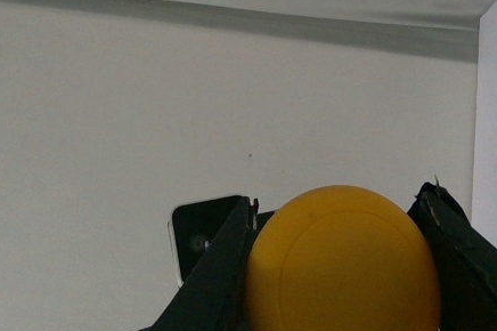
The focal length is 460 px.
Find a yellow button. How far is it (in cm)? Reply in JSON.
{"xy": [342, 292], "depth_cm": 7.8}
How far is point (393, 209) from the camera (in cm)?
8.6
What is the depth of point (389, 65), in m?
0.93
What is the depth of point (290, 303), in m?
0.08
